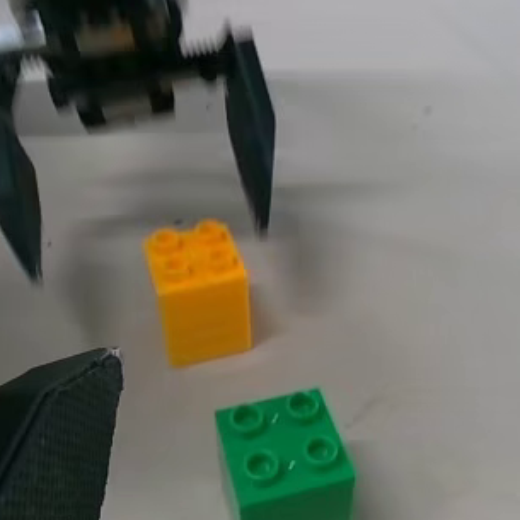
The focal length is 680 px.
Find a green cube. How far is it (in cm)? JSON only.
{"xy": [283, 478], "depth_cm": 16.8}
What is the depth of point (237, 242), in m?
0.288
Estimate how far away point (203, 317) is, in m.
0.228
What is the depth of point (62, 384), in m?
0.081
